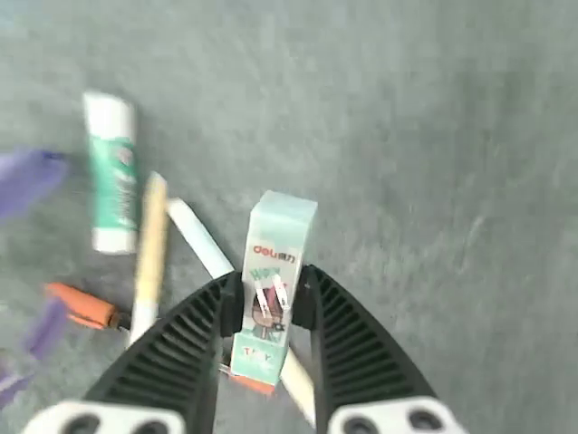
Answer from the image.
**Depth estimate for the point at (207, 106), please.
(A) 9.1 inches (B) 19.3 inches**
A

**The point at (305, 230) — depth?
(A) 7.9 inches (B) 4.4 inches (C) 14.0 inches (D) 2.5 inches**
B

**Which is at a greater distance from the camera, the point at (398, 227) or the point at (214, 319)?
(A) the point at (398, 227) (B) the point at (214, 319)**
A

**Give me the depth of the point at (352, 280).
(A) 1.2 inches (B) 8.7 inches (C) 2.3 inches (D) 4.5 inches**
B

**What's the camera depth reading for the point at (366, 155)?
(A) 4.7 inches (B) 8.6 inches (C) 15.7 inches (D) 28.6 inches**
B

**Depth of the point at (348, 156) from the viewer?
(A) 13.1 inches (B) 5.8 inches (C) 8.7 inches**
C

